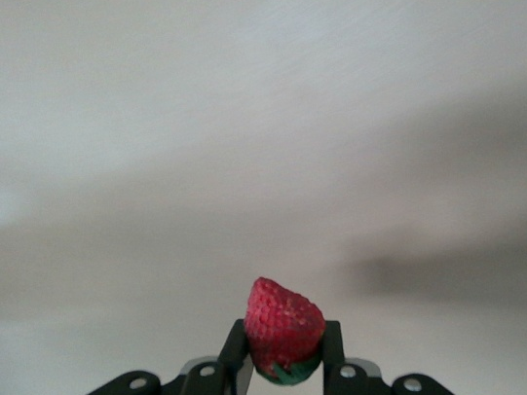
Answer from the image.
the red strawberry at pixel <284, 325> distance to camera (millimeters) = 129
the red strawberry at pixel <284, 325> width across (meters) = 0.029
